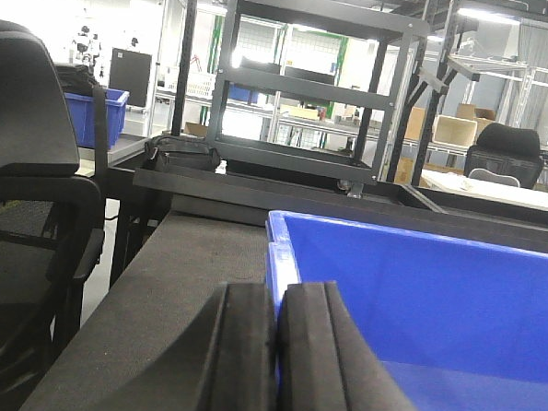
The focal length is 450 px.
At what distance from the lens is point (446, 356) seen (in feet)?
1.87

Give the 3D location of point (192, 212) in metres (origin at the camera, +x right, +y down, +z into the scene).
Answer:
(-0.194, 0.016, 1.087)

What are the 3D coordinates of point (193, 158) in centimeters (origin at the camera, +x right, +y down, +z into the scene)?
(-28.7, -16.9, 161.2)

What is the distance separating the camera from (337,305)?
96 millimetres

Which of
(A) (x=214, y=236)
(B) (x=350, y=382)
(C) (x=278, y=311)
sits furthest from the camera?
(A) (x=214, y=236)

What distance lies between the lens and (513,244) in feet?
3.63

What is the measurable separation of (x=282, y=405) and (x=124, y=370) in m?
0.47

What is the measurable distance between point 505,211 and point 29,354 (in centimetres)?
177.9

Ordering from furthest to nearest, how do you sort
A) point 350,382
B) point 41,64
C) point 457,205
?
1. point 457,205
2. point 41,64
3. point 350,382

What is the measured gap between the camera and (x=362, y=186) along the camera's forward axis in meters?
1.95

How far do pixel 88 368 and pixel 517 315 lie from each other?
1.588 feet

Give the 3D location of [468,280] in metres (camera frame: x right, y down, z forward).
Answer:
(0.223, 0.086, 0.538)

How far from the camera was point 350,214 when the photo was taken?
109.1cm

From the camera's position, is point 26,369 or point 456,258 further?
point 26,369

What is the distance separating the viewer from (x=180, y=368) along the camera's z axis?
0.08m

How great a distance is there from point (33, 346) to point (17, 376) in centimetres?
5.7

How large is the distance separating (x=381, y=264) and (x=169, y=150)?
112.3 centimetres

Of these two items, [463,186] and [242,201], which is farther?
[463,186]

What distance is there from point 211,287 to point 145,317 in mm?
140

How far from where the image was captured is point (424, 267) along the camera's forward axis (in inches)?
21.04

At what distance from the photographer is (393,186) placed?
206.7 cm

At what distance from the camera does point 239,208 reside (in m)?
1.09

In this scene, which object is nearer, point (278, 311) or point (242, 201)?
point (278, 311)
